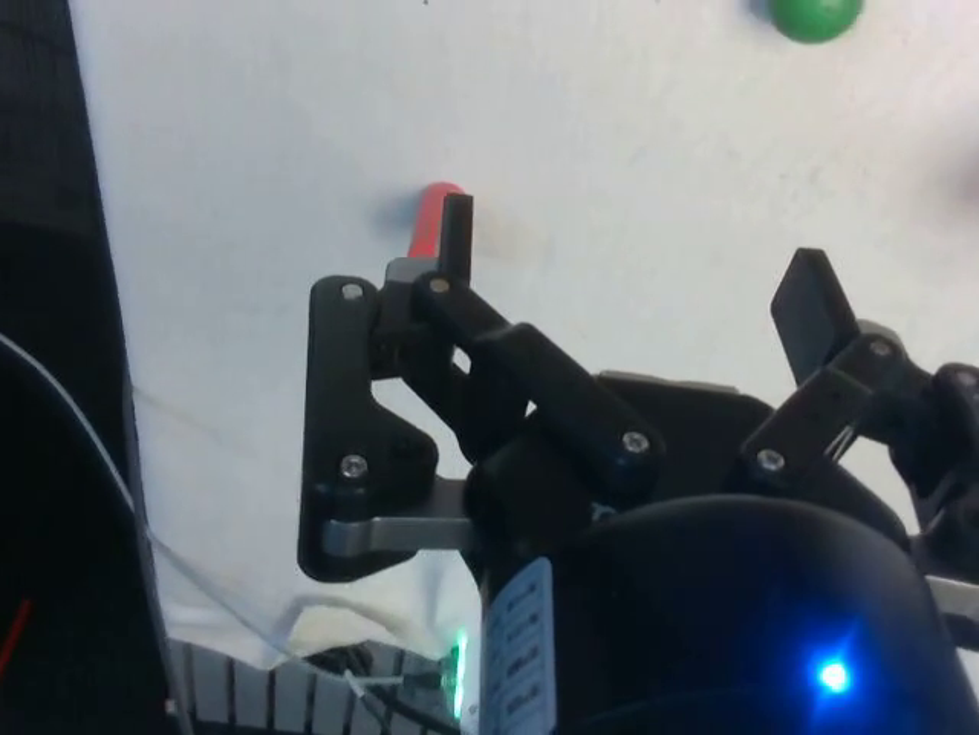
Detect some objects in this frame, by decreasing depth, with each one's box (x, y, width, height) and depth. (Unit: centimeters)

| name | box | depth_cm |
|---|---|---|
| red object | [0, 600, 32, 80] | 106.0 |
| red object | [408, 182, 55, 75] | 49.8 |

